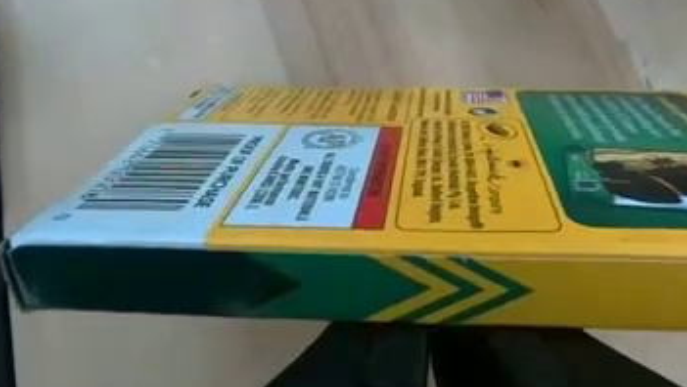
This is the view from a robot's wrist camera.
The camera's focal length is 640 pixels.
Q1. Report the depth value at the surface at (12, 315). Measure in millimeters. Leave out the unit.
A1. 134

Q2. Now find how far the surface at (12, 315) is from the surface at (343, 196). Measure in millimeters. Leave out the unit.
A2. 89

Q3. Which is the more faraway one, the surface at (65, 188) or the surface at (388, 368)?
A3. surface at (65, 188)

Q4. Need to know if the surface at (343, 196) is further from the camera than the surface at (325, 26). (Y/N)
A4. N.

